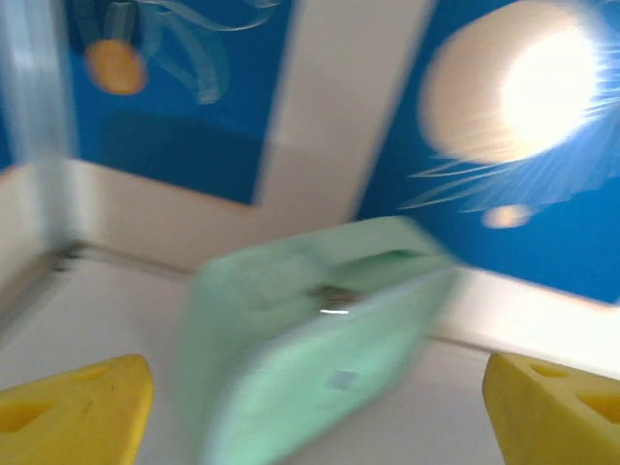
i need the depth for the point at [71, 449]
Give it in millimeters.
65 millimeters, roughly.
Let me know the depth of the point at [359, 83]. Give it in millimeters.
Depth: 427 millimeters.
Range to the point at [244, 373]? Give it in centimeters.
Roughly 21.7 centimeters.
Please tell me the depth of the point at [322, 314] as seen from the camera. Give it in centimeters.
24.4 centimeters or so.
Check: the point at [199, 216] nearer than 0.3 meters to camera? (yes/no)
no
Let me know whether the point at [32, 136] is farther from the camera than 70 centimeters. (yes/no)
no
